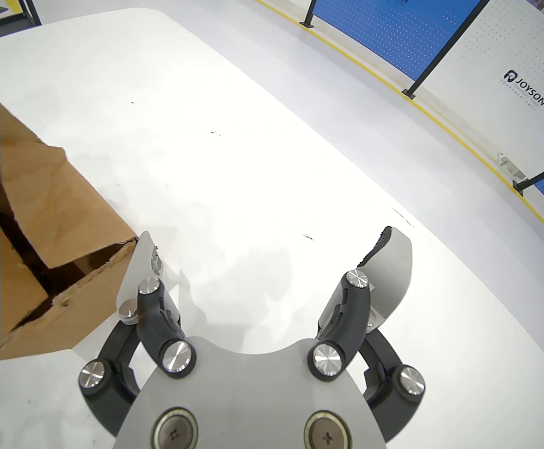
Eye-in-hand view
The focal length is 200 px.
Along the camera's viewing axis, pixel 114,390 is 6 centimeters out.
From pixel 422,70 to pixel 466,238 it is 162 centimeters.
The vector from pixel 300,176 to pixel 114,390 has a length of 24 centimeters.
Of pixel 426,76 and pixel 300,176, the camera is closer to pixel 300,176.
In camera coordinates, pixel 300,242 has a depth of 22 centimeters.
The vector from pixel 426,76 to pixel 420,230 has a length of 243 centimeters.
Depth comparison of pixel 422,70 and pixel 420,230: the farther is pixel 422,70.
The camera sees pixel 466,238 at a depth of 122 centimeters.
